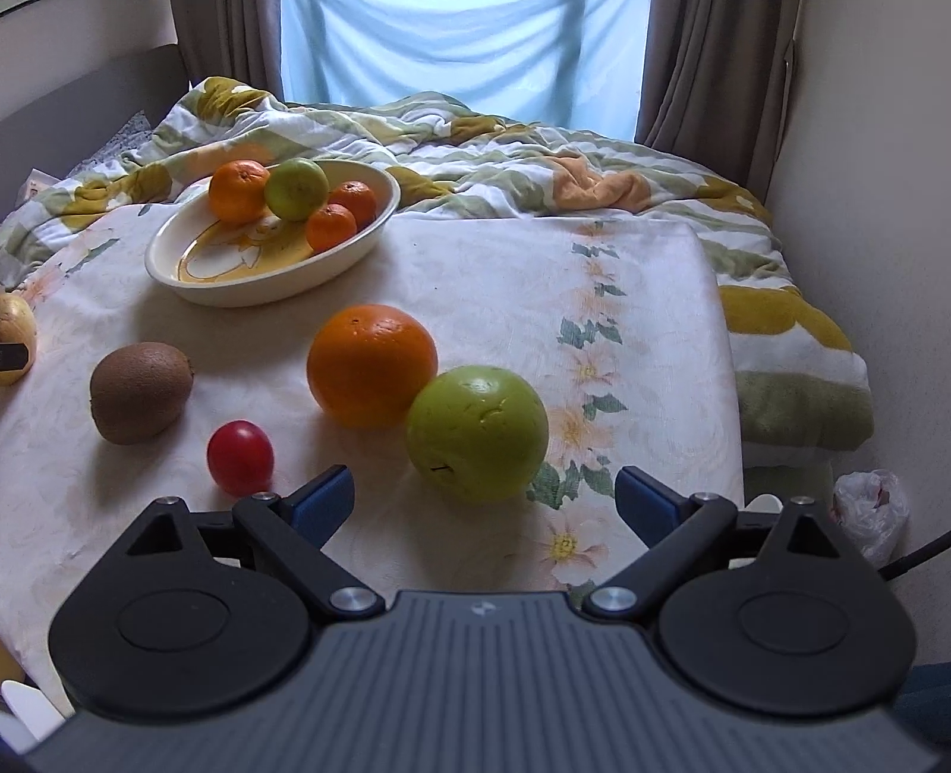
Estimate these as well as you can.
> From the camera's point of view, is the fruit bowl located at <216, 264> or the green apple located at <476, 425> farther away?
In this photo, of the green apple located at <476, 425> and the fruit bowl located at <216, 264>, the more distant one is the fruit bowl.
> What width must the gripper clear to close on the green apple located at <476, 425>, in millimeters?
The real-world width of the green apple located at <476, 425> is close to 52 mm.
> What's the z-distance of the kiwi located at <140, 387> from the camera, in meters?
Measured from the camera, the kiwi located at <140, 387> is 0.163 m away.
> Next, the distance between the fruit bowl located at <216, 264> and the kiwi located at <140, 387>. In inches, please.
A straight line from the fruit bowl located at <216, 264> to the kiwi located at <140, 387> would be 5.8 in long.
